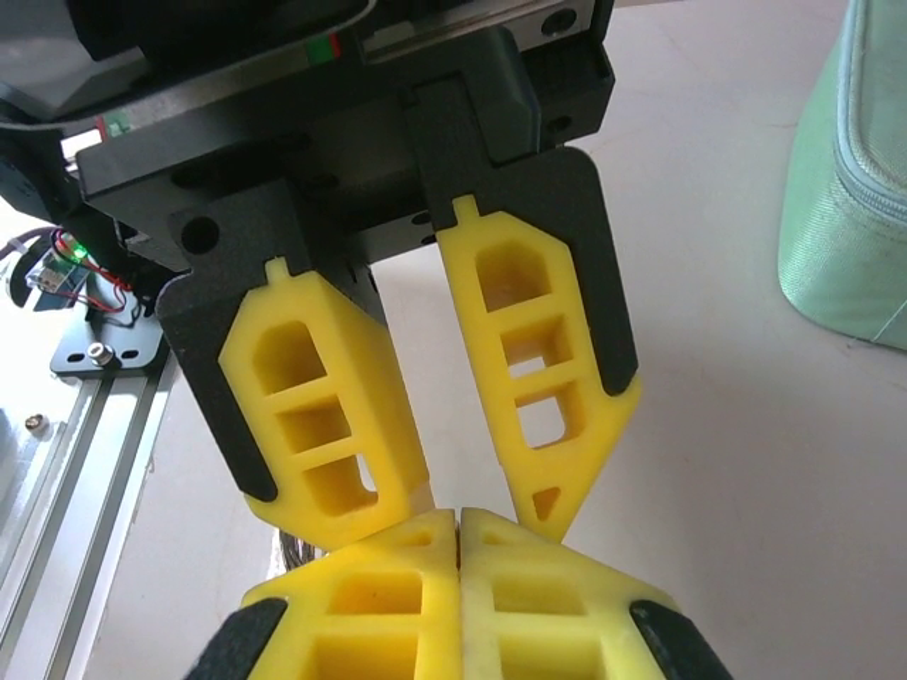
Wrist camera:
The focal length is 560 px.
Query: gripper has to go left to reach the mint-green case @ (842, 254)? Write 1 for yes and 0 for no.
Result: 0
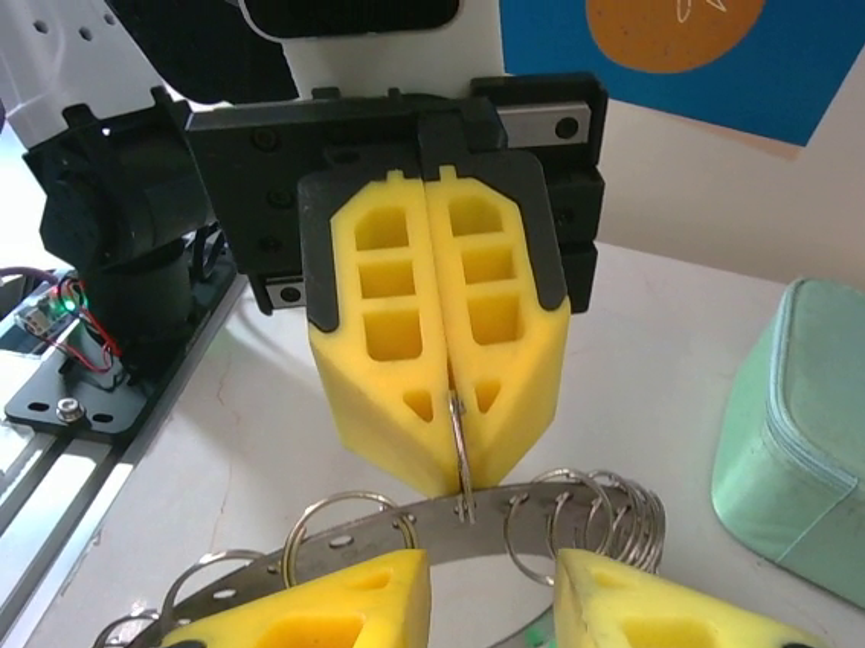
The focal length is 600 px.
Query: gripper has to go left to reach the mint-green case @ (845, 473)? Write 1 for yes and 0 for no.
Result: 0
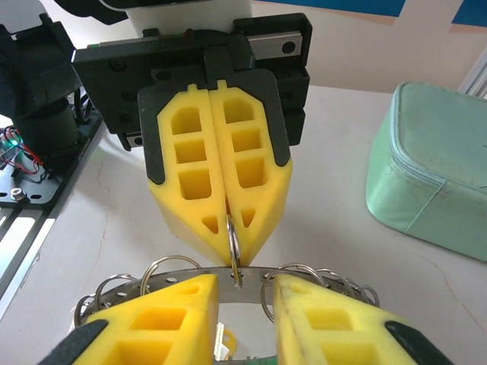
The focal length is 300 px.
Query: gripper has to go left to reach the mint-green case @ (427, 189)? Write 1 for yes and 0 for no.
Result: 0
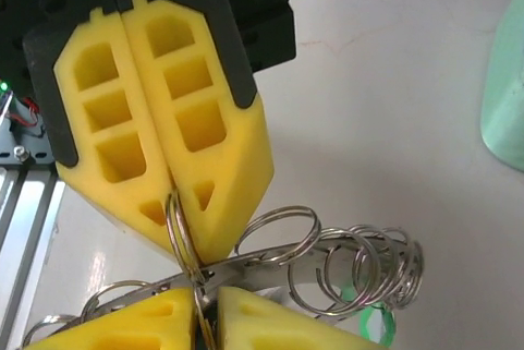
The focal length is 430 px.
Query: gripper has to go left to reach the mint green case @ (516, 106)? Write 1 for yes and 0 for no.
Result: 0
